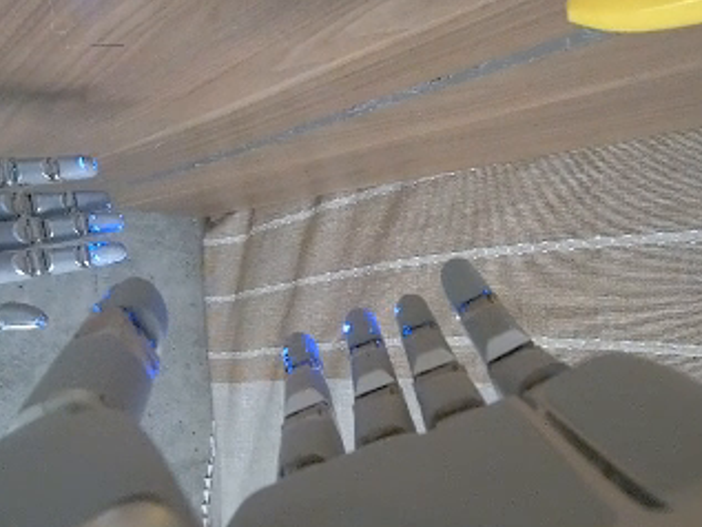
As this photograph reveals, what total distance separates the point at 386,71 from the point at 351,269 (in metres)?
0.47

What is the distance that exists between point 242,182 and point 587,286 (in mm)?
484

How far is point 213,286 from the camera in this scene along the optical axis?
1.06m

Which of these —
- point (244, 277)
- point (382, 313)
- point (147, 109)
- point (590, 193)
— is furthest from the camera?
point (244, 277)

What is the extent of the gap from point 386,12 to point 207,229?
0.85 m

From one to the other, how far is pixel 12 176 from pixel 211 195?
50.4 cm

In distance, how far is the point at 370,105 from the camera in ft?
1.42

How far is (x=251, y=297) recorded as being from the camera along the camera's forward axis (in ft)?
3.21

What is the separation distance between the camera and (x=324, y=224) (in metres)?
0.85

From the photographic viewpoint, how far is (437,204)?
0.71 m

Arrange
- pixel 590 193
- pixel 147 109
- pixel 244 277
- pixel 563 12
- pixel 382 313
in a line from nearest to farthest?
pixel 563 12 → pixel 147 109 → pixel 590 193 → pixel 382 313 → pixel 244 277

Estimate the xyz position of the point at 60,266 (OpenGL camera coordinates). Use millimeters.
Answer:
(-206, -3, -355)

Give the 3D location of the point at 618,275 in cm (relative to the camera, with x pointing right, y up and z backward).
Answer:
(30.3, -1.5, -56.1)

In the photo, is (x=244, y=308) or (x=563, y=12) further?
(x=244, y=308)

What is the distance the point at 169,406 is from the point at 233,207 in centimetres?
40.8

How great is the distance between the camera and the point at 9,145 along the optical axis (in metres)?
0.54

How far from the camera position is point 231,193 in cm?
83.0

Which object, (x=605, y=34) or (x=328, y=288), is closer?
(x=605, y=34)

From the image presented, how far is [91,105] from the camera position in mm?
429

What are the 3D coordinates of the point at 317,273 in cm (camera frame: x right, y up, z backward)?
(-5.8, -1.9, -86.3)

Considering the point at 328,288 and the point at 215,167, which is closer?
the point at 215,167

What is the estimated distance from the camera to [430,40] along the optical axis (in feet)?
1.06

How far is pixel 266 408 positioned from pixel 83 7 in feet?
2.55
